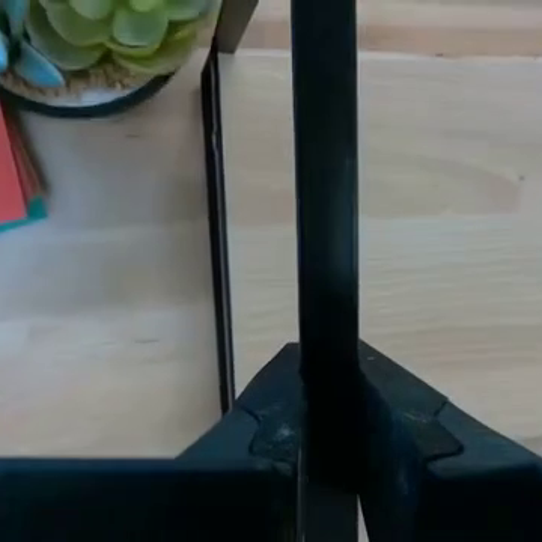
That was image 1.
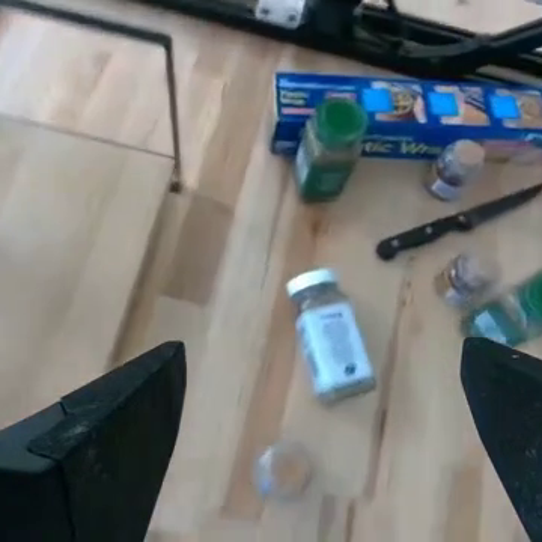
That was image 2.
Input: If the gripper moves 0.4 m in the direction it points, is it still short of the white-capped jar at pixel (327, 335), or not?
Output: No.
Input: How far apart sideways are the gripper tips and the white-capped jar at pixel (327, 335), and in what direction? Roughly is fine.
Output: Right: 0.03 m.
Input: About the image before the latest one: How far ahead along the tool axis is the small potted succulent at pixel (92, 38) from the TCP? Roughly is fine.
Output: About 0.08 m.
